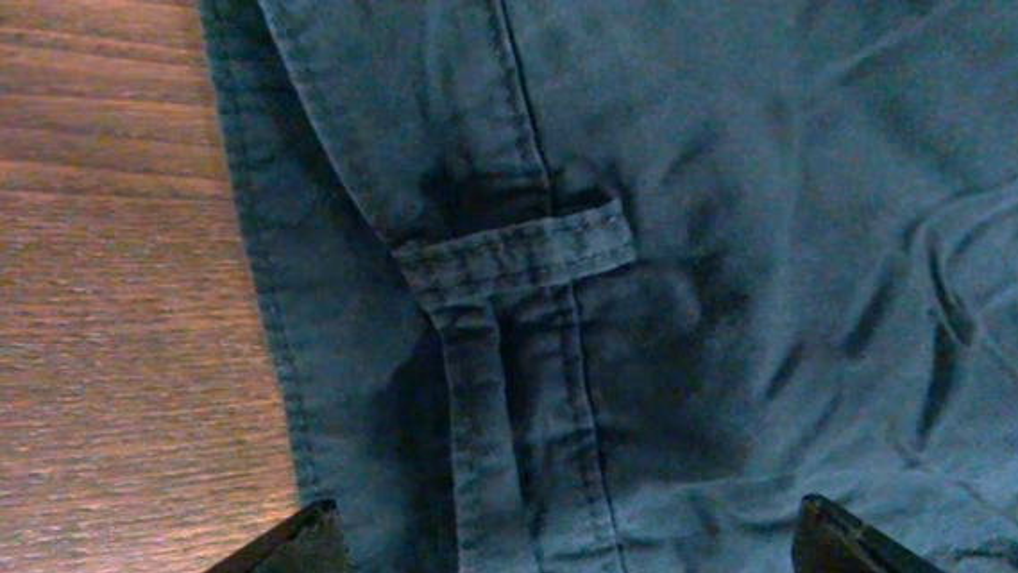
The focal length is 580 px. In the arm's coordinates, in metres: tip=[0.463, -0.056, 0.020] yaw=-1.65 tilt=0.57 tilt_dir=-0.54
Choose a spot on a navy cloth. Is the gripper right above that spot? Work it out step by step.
Navy cloth: pixel (698, 251)
Going straight down, the gripper lands at: (534, 491)
Error right in the picture ≈ 0.037 m
Error up in the picture ≈ 0.052 m
Picture right, in the arm's axes = (cos(yaw), sin(yaw)) = (cos(-1.65), sin(-1.65)) = (-0.079, -0.997)
Picture up, in the arm's axes = (-sin(yaw), cos(yaw)) = (0.997, -0.079)
Move = error right × picture right + error up × picture up = 0.037 × (-0.079, -0.997) + 0.052 × (0.997, -0.079) = (0.049, -0.041) m
Target = tip + move = (0.463, -0.056) + (0.049, -0.041) = (0.512, -0.097) m
Distance to move = √(0.049² + (-0.041)²) = 0.064 m
Lined up (within 0.02 m)? 0.064 ≥ 0.02, so no
